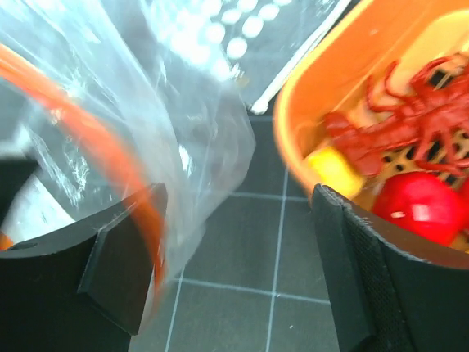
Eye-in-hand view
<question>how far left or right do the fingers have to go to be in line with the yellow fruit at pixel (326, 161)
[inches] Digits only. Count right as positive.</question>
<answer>3.3</answer>
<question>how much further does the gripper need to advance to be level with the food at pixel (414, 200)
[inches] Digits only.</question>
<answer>2.4</answer>
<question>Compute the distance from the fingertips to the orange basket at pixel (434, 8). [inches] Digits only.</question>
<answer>15.5</answer>
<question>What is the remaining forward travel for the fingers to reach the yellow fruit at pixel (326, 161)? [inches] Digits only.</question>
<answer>4.4</answer>
